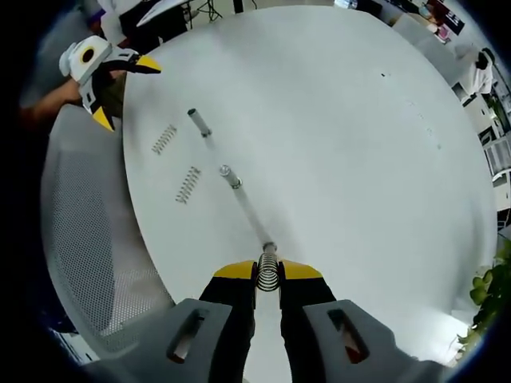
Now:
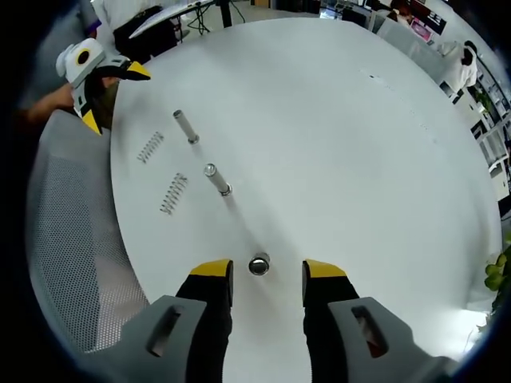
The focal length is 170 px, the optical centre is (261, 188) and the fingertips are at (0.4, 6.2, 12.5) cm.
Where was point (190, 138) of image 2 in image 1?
[203, 132]
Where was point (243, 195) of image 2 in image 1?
[253, 188]
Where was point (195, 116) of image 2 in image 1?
[207, 109]
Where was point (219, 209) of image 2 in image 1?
[229, 201]
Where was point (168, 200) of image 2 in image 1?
[184, 191]
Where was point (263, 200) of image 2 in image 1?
[270, 195]
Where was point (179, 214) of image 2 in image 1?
[193, 203]
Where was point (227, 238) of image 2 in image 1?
[237, 229]
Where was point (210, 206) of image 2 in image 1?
[221, 198]
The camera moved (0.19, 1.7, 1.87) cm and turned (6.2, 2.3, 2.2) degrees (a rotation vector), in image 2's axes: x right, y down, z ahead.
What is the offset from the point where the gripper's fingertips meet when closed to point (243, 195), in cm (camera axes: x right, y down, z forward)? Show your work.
In image 1: (253, 188)
Lens distortion: too large to triangulate
Depth ≈ 19.5 cm
Right of the camera = (x - centre x) · depth / focal length = (243 - 261) · 19.5 / 170 = -2.1 cm
Down from the camera = (y - centre y) · depth / focal length = (195 - 188) · 19.5 / 170 = 0.8 cm
Offset = (right, down, depth) - fingertips = (-2.1, 0.8, 19.5) - (0.4, 6.2, 12.5) = (-2.5, -5.4, 7.0) cm
Would closing now pinch that exact spot? no
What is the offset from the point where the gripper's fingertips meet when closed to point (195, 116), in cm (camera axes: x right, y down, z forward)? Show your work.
In image 1: (207, 109)
Lens distortion: large, but it has little effect on this depth
With the camera's turn undone = (207, 109) rotated by (-6.2, -2.3, -2.2) degrees = (199, 132)
Parallax in y = 132 - 116 = 16 px
Pixels from centre = 132 - 188 = -56 px
Depth = (focal length · move down - pixels from centre · move ahead) / parallax = (170 · 1.7 - (-56) · 1.87) / 16 = (289 - (-104.72)) / 16 = 393.72 / 16 = 24.6 cm
Right of the camera ≈ -11.0 cm
Down from the camera ≈ -11.9 cm
Offset = (right, down, depth) - fingertips = (-11.0, -11.9, 24.6) - (0.4, 6.2, 12.5) = (-11.4, -18.1, 12.1) cm
Would closing now pinch that exact spot? no
